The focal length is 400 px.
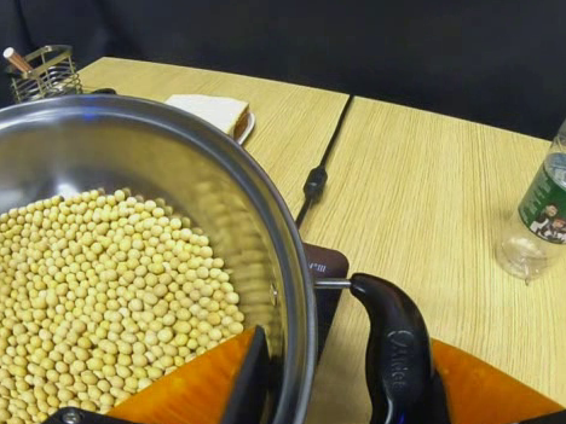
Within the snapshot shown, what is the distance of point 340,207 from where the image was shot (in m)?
0.351

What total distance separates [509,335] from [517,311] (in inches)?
1.03

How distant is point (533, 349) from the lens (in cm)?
22.5

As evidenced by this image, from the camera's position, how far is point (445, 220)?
33.2 centimetres

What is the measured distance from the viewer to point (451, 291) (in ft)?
0.907

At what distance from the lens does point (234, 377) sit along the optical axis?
10.9 cm

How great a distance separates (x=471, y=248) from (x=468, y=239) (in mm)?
10

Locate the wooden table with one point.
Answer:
(472, 210)

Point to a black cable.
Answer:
(327, 151)

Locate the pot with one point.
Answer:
(62, 132)

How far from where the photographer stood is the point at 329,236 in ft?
1.067

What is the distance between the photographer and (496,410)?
0.259 ft

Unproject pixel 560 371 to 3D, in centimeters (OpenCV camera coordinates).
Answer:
(18.9, 13.0, 20.6)

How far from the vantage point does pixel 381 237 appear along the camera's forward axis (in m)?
0.320

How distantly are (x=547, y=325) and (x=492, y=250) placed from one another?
9.1cm

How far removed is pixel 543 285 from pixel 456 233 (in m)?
0.093

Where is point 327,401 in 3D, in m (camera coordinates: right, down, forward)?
(0.025, 0.135, 0.222)

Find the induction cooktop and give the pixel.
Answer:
(327,265)
